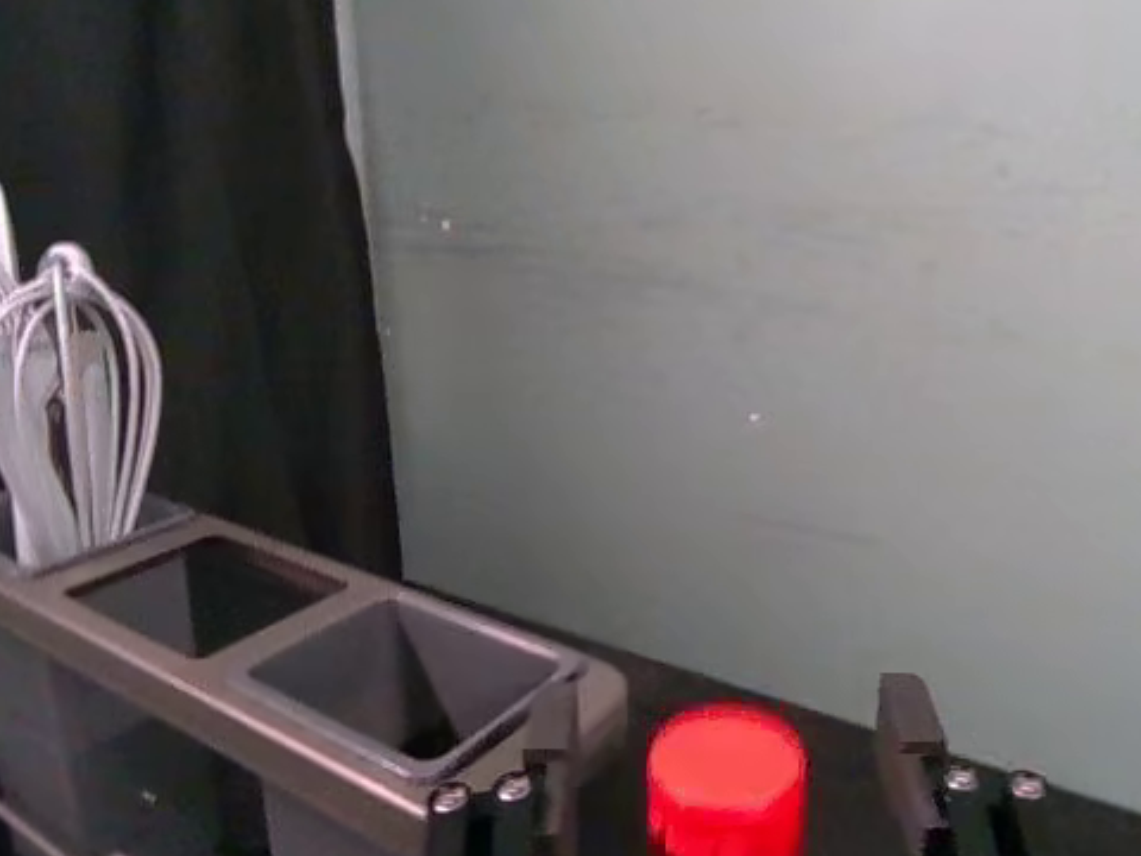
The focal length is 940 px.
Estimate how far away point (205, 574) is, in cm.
28.2
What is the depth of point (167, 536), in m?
0.279
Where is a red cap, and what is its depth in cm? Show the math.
Location: (726, 766)
Endpoints: (647, 806), (804, 806)
Size in the image = 804 − 647 = 157 px
Real size ≈ 2.8 cm
Distance = focal length × real size ÷ size in the image = 940 × 2.8 ÷ 157 = 16.8 cm
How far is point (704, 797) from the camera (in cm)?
16.0
